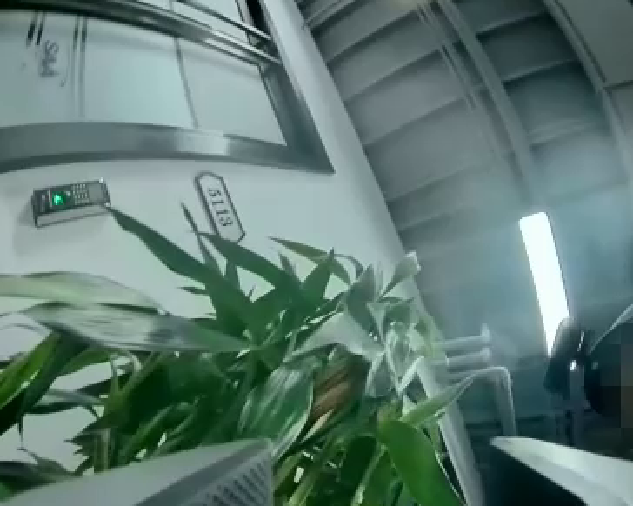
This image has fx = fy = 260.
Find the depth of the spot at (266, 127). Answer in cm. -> From where the picture was taken, the spot at (266, 127) is about 146.8 cm away.
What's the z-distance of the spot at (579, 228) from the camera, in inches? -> In camera coordinates, the spot at (579, 228) has a depth of 53.6 in.
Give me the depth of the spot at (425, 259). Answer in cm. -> The distance from the camera to the spot at (425, 259) is 215.3 cm.
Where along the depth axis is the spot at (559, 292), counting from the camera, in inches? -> The distance from the camera to the spot at (559, 292) is 50.9 in.
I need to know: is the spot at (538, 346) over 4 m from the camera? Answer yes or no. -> No
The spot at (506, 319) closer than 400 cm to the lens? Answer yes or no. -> Yes
